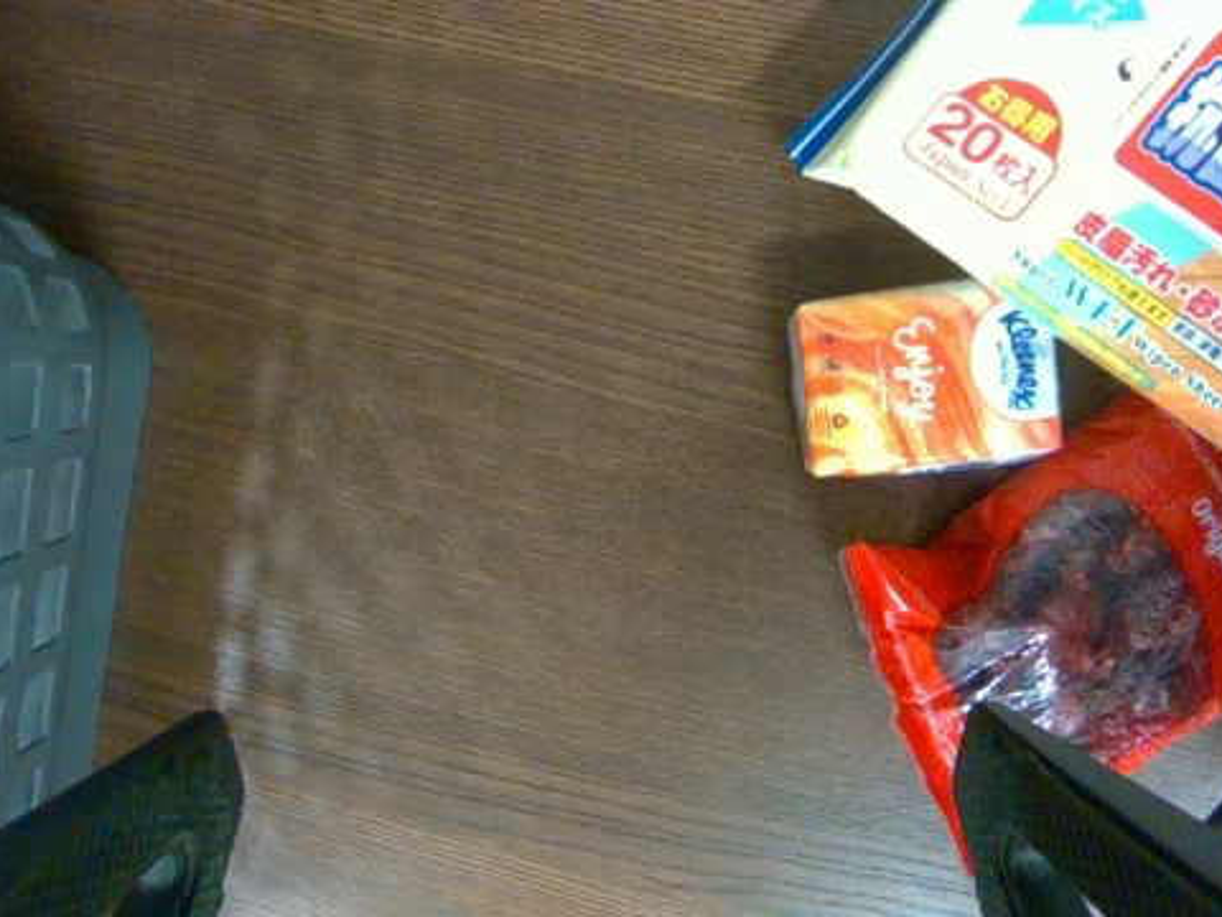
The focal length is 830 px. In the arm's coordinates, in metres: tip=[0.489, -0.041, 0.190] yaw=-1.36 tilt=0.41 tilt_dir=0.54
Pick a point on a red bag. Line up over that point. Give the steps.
Red bag: pixel (1111, 599)
Spot straight below the gripper: (677, 516)
Error right in the picture ≈ 0.130 m
Error up in the picture ≈ -0.017 m
Picture right, in the arm's axes = (cos(yaw), sin(yaw)) = (cos(-1.36), sin(-1.36)) = (0.209, -0.978)
Picture up, in the arm's axes = (-sin(yaw), cos(yaw)) = (0.978, 0.209)
Move = error right × picture right + error up × picture up = 0.130 × (0.209, -0.978) + (-0.017) × (0.978, 0.209) = (0.011, -0.131) m
New position = tip + move = (0.489, -0.041) + (0.011, -0.131) = (0.500, -0.172) m
Distance to move = √(0.011² + (-0.131)²) = 0.131 m
Lined up to begin with (within 0.02 m)? 0.131 ≥ 0.02, so no
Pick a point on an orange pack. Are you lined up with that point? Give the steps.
Orange pack: pixel (920, 383)
Spot straight below the gripper: (677, 516)
Error right in the picture ≈ 0.073 m
Error up in the picture ≈ 0.046 m
Picture right, in the arm's axes = (cos(yaw), sin(yaw)) = (cos(-1.36), sin(-1.36)) = (0.209, -0.978)
Picture up, in the arm's axes = (-sin(yaw), cos(yaw)) = (0.978, 0.209)
Move = error right × picture right + error up × picture up = 0.073 × (0.209, -0.978) + 0.046 × (0.978, 0.209) = (0.060, -0.062) m
New position = tip + move = (0.489, -0.041) + (0.060, -0.062) = (0.549, -0.103) m
Distance to move = √(0.060² + (-0.062)²) = 0.086 m
Lined up (within 0.02 m)? 0.086 ≥ 0.02, so no
